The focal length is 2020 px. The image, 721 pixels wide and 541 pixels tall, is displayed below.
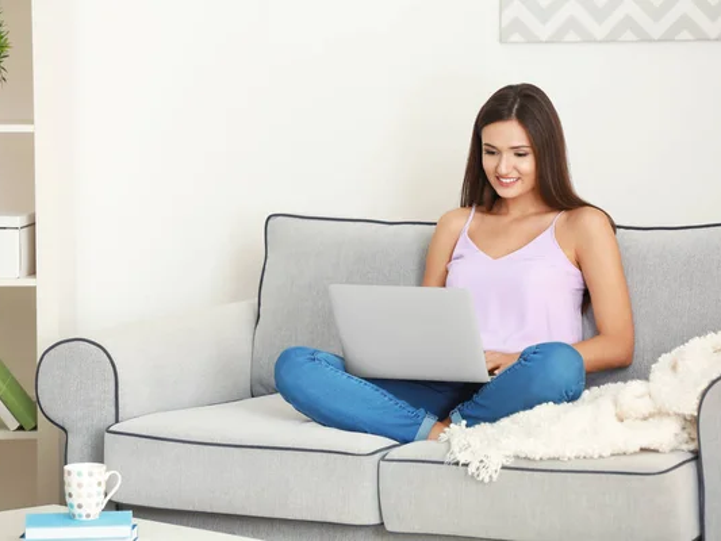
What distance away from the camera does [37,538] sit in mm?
2982

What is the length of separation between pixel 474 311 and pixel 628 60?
162cm

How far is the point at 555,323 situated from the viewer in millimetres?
4408

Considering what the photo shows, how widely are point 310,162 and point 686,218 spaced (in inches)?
41.9

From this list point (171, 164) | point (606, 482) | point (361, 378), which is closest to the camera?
point (606, 482)

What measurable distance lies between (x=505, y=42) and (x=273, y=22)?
2.23 feet

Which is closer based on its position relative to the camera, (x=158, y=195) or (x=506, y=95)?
(x=506, y=95)

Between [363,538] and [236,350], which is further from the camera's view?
[236,350]

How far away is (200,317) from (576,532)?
1.49 m

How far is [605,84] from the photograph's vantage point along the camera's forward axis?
5256 millimetres

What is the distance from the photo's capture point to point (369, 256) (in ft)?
15.7

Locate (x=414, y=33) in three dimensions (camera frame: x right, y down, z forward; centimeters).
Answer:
(15, -64, 543)

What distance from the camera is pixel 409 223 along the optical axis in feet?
15.9

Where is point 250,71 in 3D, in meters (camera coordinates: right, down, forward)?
(-0.31, -0.56, 5.62)

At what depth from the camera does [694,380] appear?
3.68 metres

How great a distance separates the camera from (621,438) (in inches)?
141

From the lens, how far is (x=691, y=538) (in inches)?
138

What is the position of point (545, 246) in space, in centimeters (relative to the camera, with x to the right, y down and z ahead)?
(41, -5, 448)

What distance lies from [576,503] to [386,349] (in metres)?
0.63

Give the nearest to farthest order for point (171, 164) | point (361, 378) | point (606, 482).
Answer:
point (606, 482) < point (361, 378) < point (171, 164)

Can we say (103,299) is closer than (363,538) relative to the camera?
No

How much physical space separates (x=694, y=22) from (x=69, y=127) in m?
1.76

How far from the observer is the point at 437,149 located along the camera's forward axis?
5460 millimetres
